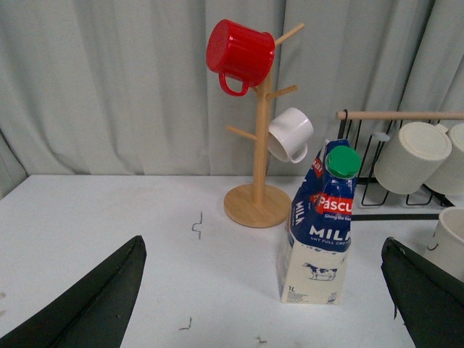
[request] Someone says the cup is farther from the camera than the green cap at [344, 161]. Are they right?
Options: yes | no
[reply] yes
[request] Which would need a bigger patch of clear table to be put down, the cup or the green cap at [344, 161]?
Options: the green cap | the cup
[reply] the cup
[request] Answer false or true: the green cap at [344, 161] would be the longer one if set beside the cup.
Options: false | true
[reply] false
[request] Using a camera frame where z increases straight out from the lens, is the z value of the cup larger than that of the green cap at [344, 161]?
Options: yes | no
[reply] yes
